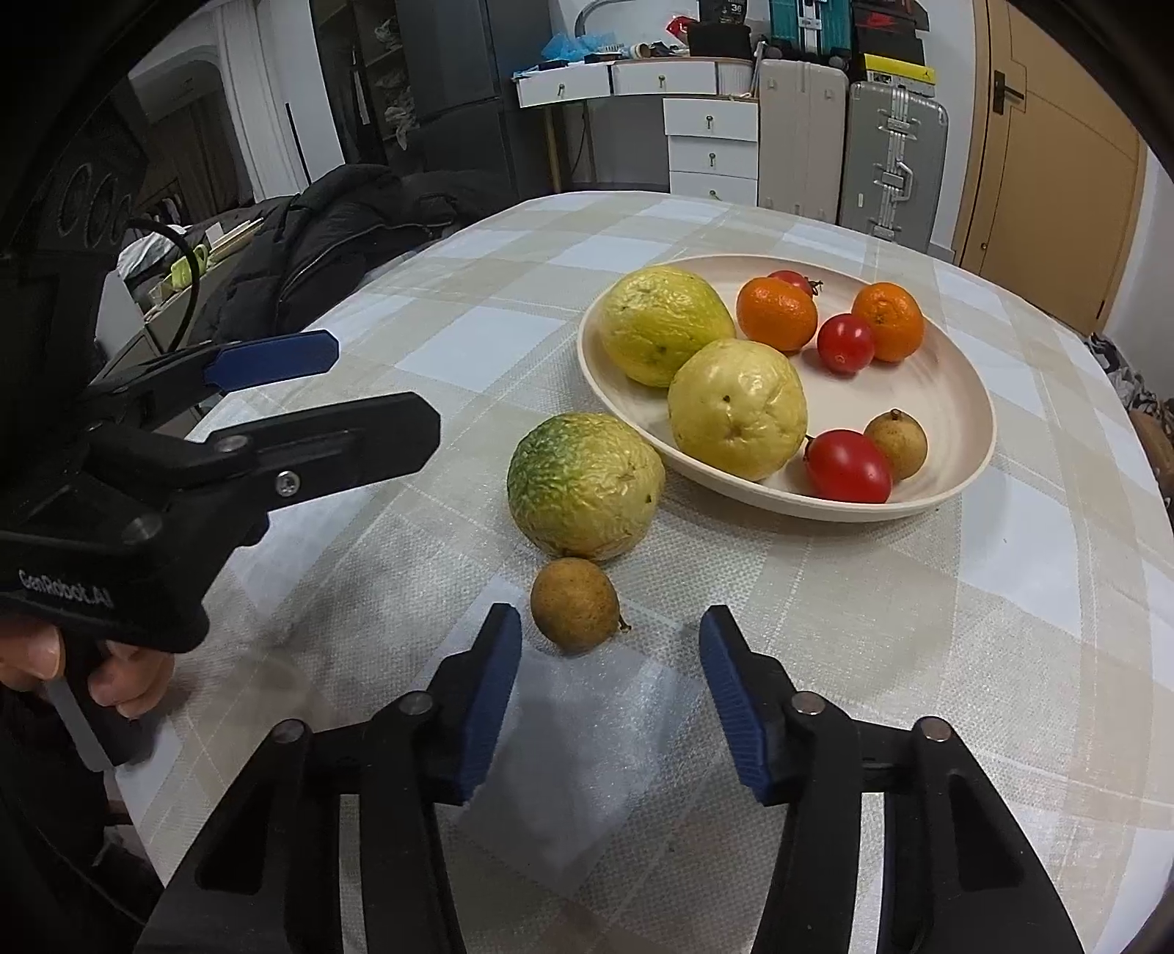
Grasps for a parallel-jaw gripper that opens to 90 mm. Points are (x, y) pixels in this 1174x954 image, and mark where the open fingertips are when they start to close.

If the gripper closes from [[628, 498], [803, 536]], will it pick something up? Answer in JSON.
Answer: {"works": false, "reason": "finger_hits_object"}

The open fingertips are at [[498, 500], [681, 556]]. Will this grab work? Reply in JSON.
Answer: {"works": true}

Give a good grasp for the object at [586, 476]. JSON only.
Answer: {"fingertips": [[486, 506], [692, 561]]}

